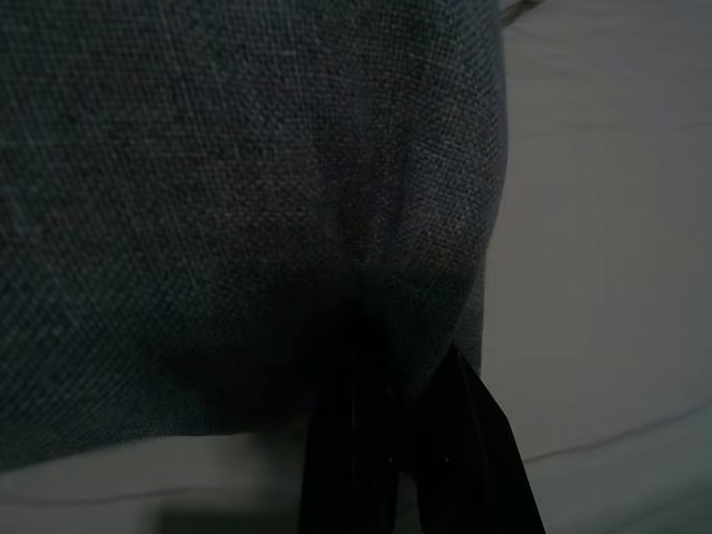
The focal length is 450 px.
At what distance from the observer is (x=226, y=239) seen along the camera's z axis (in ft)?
0.22

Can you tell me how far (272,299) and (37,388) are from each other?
0.126ft

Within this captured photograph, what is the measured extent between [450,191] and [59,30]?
0.184 feet

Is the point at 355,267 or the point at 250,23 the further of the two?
the point at 355,267

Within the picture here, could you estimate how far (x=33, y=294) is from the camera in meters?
0.06

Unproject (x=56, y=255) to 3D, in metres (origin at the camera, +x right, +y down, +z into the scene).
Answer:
(-0.041, -0.001, 0.061)

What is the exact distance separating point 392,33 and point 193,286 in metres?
0.05

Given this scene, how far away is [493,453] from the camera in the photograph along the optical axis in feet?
0.22

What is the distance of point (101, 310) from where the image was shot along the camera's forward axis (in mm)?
66

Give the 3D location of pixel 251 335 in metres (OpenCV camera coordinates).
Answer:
(-0.018, 0.013, 0.079)

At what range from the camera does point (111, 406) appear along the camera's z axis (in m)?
0.08

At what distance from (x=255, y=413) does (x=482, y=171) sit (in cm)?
6.7

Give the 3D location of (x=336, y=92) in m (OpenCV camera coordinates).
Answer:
(-0.003, -0.025, 0.067)

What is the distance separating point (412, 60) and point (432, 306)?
38 mm

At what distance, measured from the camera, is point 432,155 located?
0.07 meters

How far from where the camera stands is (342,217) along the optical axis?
76mm

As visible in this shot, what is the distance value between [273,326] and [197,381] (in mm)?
19

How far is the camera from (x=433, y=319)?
0.07 meters

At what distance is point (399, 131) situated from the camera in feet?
0.23
